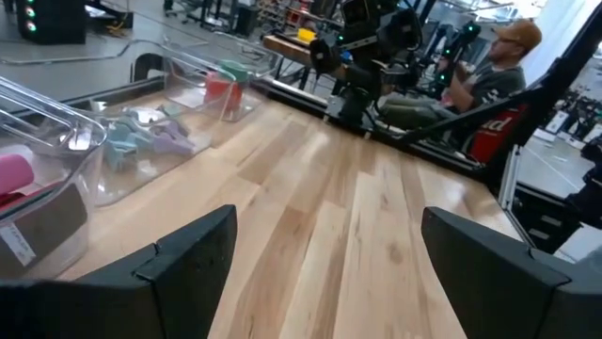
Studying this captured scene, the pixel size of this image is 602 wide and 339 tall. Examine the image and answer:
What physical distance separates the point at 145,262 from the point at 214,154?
37.8 cm

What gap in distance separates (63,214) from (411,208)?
1.378 ft

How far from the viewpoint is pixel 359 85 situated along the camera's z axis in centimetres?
65.7

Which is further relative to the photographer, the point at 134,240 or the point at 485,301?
the point at 134,240

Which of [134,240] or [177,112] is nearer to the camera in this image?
[134,240]

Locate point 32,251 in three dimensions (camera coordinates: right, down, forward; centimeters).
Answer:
(-18.7, 5.5, 20.8)

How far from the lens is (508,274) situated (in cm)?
6.8

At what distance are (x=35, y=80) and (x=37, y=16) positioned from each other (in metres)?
1.103

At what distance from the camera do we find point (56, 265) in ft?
0.749

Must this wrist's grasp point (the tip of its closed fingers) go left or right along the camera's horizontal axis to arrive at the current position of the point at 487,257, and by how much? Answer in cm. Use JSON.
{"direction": "right", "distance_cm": 3.5}

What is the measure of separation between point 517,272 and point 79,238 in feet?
0.980

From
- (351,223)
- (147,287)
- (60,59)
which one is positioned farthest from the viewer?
(60,59)

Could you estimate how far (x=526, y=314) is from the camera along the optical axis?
64mm

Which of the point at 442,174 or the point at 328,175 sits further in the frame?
the point at 442,174

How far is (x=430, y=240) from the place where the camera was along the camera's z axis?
10.1 cm

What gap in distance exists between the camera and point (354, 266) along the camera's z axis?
324mm

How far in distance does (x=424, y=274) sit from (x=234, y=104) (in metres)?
0.446

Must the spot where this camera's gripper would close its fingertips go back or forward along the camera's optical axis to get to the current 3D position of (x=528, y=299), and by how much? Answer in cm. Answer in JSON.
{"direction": "back", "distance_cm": 4.7}

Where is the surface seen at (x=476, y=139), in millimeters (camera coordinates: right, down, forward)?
(445, -82, 777)

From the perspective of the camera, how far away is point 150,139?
40.1 centimetres

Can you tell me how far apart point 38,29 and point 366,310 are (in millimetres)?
3610

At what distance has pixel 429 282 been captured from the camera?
337 mm

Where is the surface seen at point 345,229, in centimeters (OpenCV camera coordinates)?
(5.2, 7.0, 37.4)

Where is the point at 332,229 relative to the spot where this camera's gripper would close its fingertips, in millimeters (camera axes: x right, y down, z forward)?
(25, 50, 257)

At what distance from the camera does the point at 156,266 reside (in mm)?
63

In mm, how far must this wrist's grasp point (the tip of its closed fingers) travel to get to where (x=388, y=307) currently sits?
227

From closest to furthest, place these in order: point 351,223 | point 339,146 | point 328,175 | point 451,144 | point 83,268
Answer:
point 83,268 < point 351,223 < point 328,175 < point 339,146 < point 451,144
